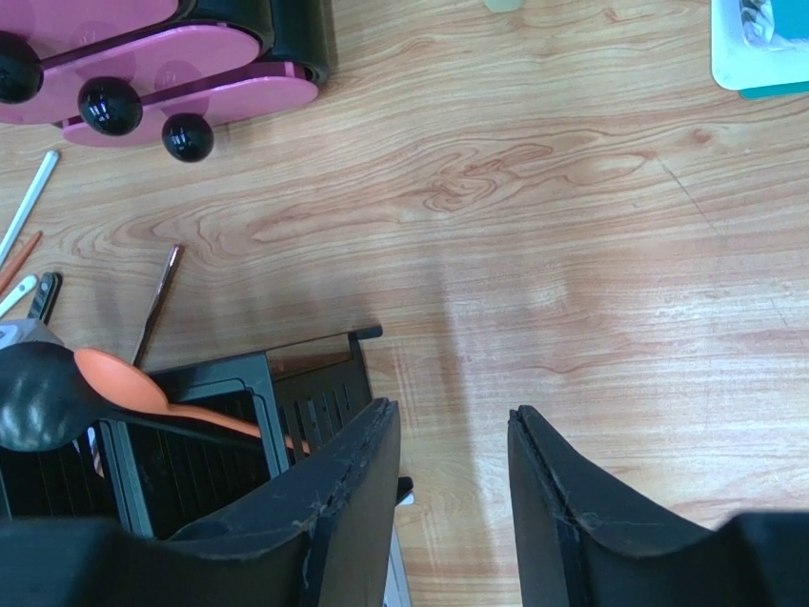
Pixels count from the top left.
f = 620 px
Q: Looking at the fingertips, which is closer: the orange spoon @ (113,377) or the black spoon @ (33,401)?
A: The orange spoon
